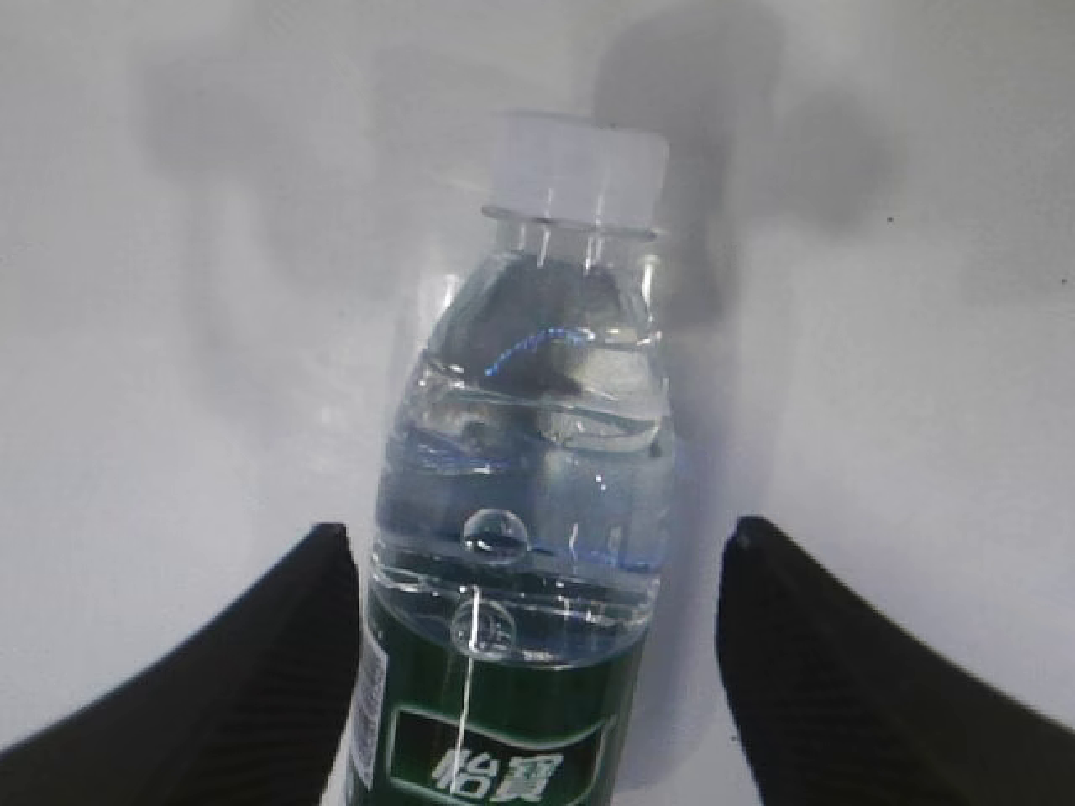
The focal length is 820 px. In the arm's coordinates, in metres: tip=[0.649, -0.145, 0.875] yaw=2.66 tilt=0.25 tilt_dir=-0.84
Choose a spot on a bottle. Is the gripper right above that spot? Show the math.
Bottle: at (524, 496)
Spot straight below the gripper: (564, 464)
Gap right in the image ≈ -0.007 m
Gap up in the image ≈ -0.006 m
Image right, in the arm's axes = (cos(yaw), sin(yaw)) = (cos(2.66), sin(2.66)) = (-0.886, 0.463)
Image up, in the arm's axes = (-sin(yaw), cos(yaw)) = (-0.463, -0.886)
Move = gap right × image right + gap up × image up = -0.007 × (-0.886, 0.463) + (-0.006) × (-0.463, -0.886) = (0.009, 0.002) m
New position = tip + move = (0.649, -0.145) + (0.009, 0.002) = (0.658, -0.143) m
Length of the move = √(0.009² + 0.002²) = 0.009 m
Lined up (within 0.02 m)? 0.009 < 0.02, so yes
